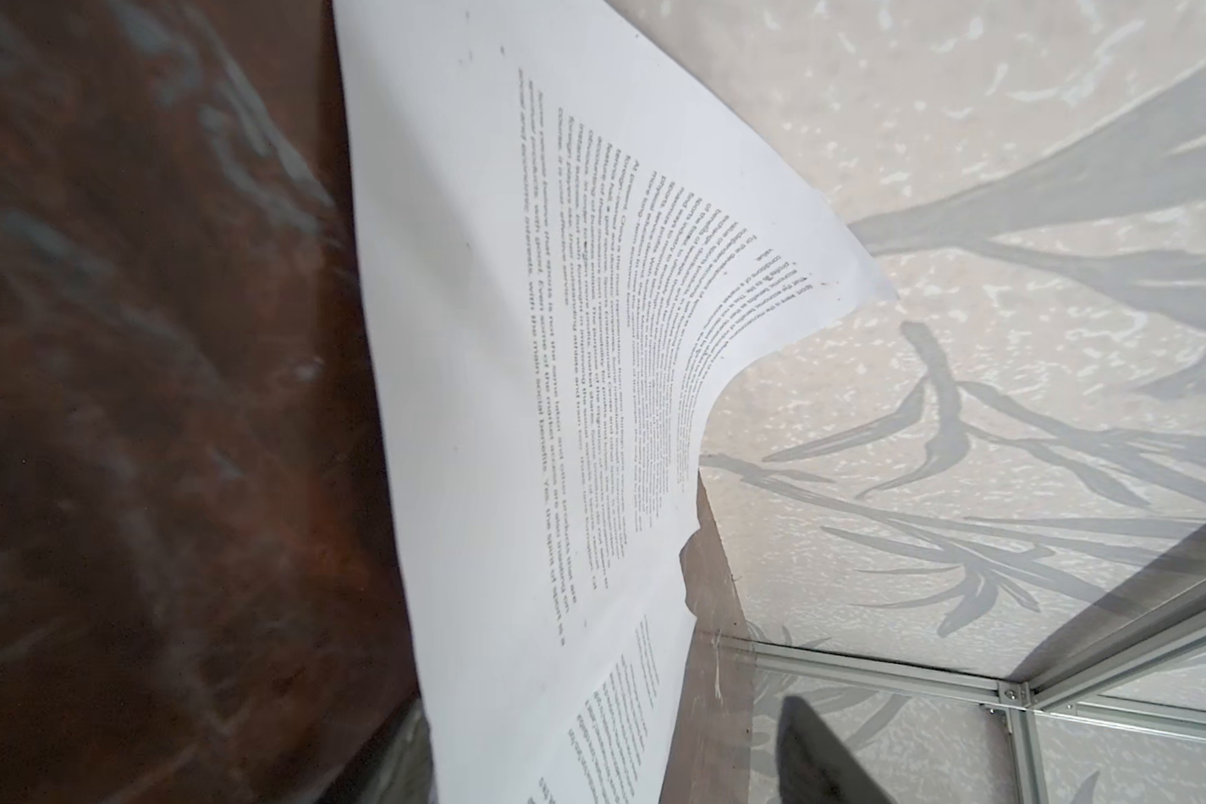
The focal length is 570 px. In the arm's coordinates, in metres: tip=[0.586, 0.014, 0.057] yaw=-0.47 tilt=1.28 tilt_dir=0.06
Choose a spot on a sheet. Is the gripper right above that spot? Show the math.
Sheet: at (596, 247)
Going straight down, the gripper lands at: (394, 695)
Gap right in the picture ≈ 0.077 m
Gap up in the picture ≈ 0.100 m
Picture right, in the arm's axes = (cos(yaw), sin(yaw)) = (cos(-0.47), sin(-0.47)) = (0.892, -0.453)
Picture up, in the arm's axes = (-sin(yaw), cos(yaw)) = (0.453, 0.892)
Move = gap right × picture right + gap up × picture up = 0.077 × (0.892, -0.453) + 0.100 × (0.453, 0.892) = (0.114, 0.054) m
Goal = tip + move = (0.586, 0.014) + (0.114, 0.054) = (0.700, 0.068) m
Length of the move = √(0.114² + 0.054²) = 0.126 m
Lined up (within 0.02 m)? 0.126 ≥ 0.02, so no
